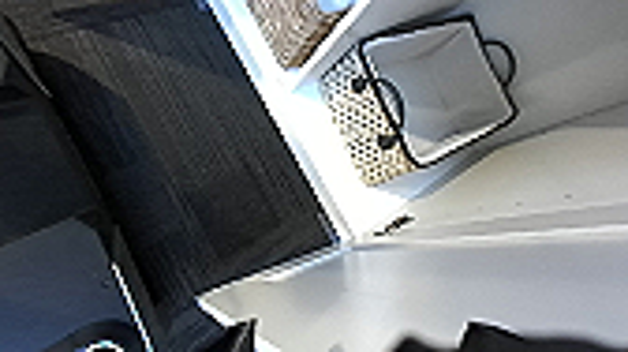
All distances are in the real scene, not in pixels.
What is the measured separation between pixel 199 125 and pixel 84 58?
27.1 cm

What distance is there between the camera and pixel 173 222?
2.317ft

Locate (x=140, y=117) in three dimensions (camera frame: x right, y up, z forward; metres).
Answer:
(-0.363, 0.134, 0.716)

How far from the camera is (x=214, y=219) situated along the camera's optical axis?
746 mm

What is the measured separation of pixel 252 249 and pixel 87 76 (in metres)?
0.515

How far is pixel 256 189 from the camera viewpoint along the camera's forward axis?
0.803 metres

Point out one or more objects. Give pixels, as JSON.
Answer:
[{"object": "woven basket", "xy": [289, 28]}, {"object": "white liner", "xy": [439, 84]}]

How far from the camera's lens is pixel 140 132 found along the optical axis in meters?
0.711

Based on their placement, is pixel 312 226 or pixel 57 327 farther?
pixel 312 226

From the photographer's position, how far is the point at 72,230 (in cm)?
40.5

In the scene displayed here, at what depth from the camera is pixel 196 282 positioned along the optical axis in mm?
701

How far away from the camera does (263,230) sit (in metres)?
0.791

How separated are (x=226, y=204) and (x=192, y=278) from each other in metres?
0.178

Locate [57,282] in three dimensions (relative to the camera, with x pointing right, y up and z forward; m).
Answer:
(-0.293, -0.123, 0.383)

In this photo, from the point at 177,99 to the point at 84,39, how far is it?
221mm

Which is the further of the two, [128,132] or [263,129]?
[263,129]

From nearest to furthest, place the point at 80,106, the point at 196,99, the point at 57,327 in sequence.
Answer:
the point at 57,327 → the point at 80,106 → the point at 196,99

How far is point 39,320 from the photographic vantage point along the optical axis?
0.365 metres
